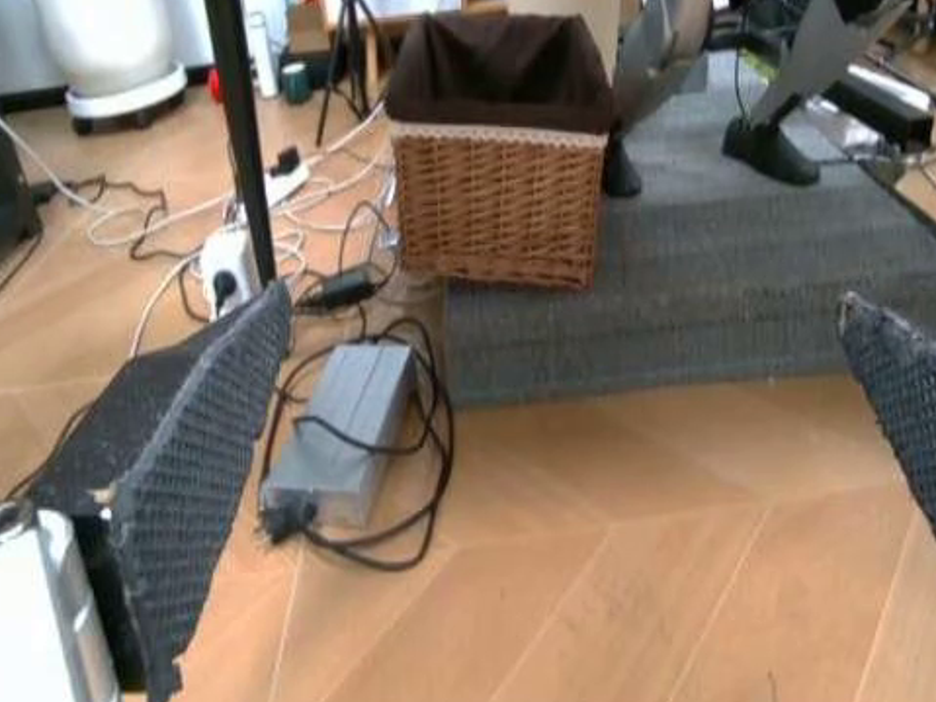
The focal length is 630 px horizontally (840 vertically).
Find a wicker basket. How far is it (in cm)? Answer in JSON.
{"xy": [497, 202], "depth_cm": 92.5}
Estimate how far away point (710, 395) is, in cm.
95.1
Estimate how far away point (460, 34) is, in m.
1.207
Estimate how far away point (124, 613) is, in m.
0.070
